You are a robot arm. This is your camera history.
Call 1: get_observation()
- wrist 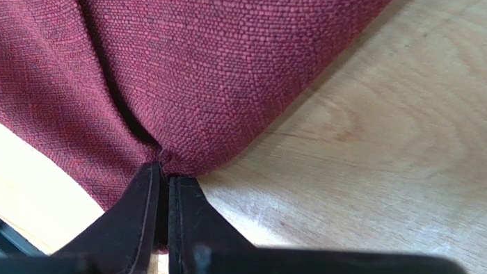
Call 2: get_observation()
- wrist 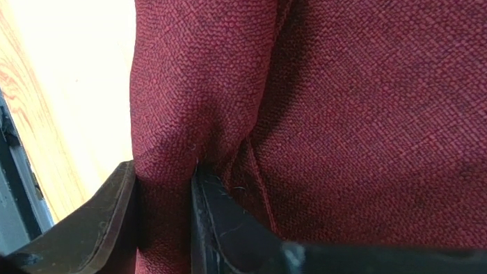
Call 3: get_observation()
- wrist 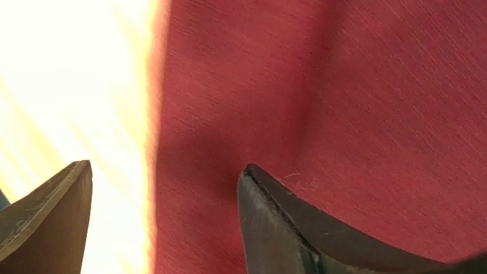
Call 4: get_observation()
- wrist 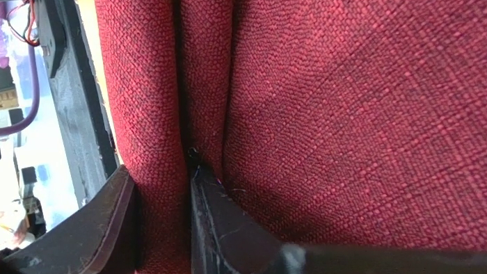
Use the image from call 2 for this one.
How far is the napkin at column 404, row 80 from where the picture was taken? About 10.8 cm.
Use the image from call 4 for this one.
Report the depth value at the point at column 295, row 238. It's roughly 12.0 cm from the lens.
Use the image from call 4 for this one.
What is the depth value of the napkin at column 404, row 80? Somewhere near 8.2 cm.
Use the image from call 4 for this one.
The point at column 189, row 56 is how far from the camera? Depth: 11.8 cm.
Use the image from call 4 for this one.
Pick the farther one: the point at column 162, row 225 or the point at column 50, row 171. That would be the point at column 50, row 171.
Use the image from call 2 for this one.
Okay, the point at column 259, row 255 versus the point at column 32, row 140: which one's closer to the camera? The point at column 259, row 255 is the nearer one.
